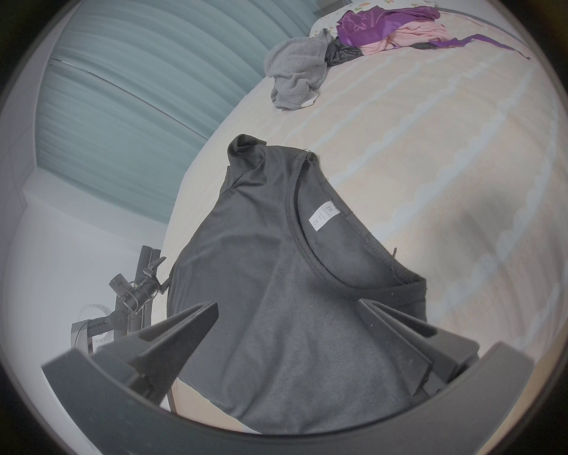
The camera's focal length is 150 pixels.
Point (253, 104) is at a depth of 55.1 cm.
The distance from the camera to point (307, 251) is 15.8 cm.
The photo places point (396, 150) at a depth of 12.8 cm.
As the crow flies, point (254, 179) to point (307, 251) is 17.9 cm.
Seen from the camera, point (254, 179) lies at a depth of 27.2 cm.
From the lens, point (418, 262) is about 9.3 cm away.
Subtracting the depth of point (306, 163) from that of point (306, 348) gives -8.1 cm.
